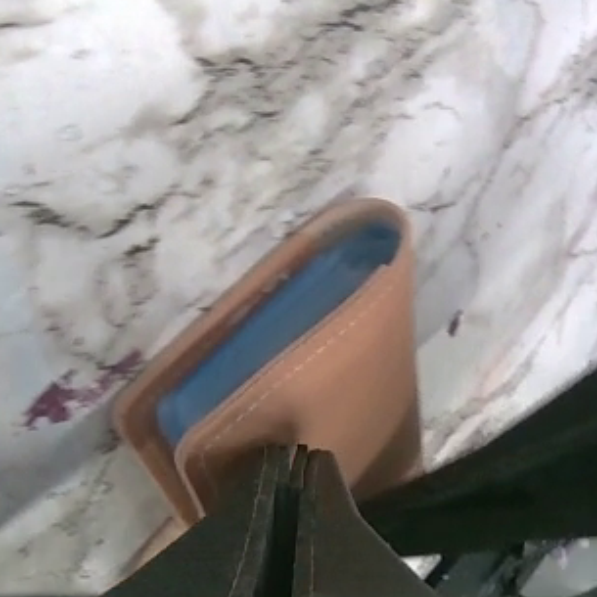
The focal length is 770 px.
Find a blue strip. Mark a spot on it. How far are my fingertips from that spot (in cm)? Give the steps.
Where the fingertips would meet: at (294, 467), depth ≈ 14.9 cm
Blue strip: at (278, 308), depth ≈ 16.0 cm
Ahead = object depth − fingertip depth = 16.0 − 14.9 = 1.1 cm
Right of the fingertips ≈ -0.4 cm
Down from the fingertips ≈ -3.2 cm
Total distance = √(ahead² + right² + down²) = √(1.1² + (-0.4)² + (-3.2)²) = 3.4 cm
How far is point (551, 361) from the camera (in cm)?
36.0
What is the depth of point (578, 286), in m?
0.348
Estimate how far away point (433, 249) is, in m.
0.223
